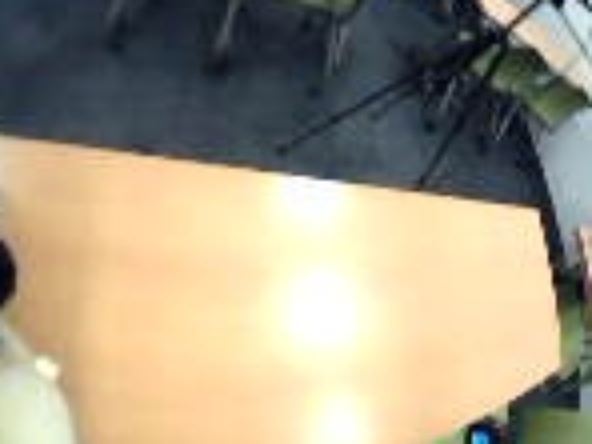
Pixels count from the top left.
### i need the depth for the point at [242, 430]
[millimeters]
around 341 millimeters

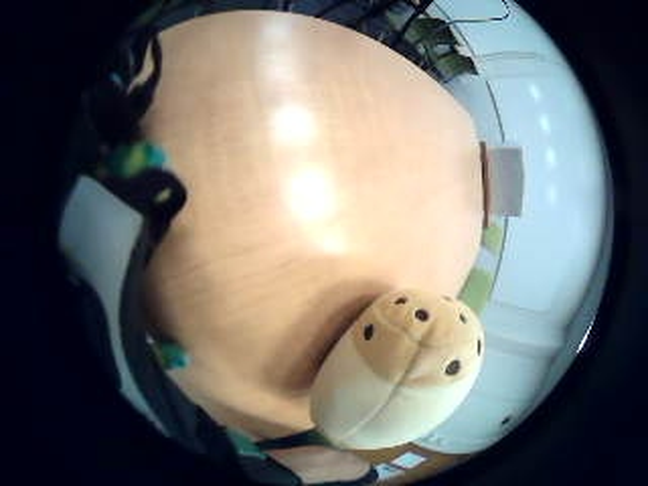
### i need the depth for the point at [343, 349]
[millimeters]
around 65 millimeters

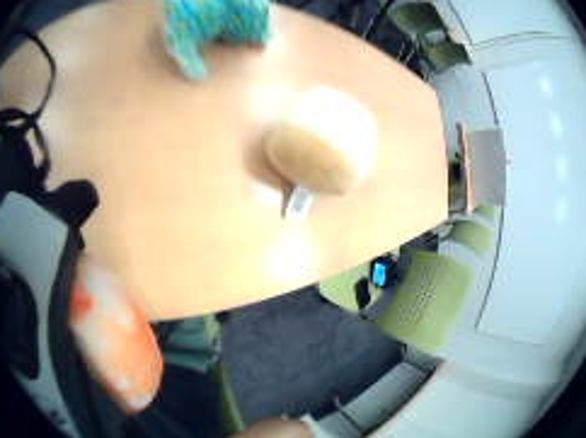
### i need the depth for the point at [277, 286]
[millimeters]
around 240 millimeters

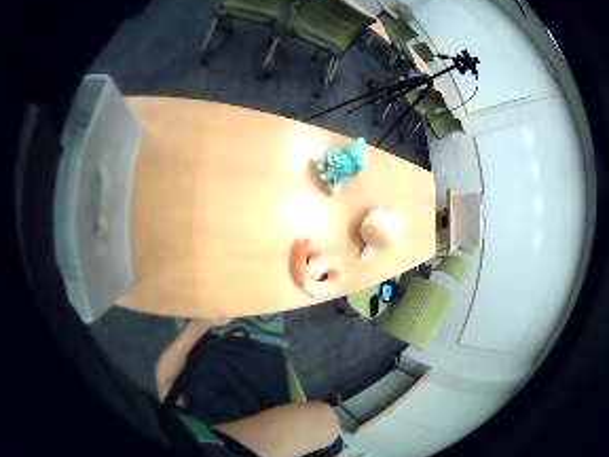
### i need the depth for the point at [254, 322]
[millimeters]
around 523 millimeters

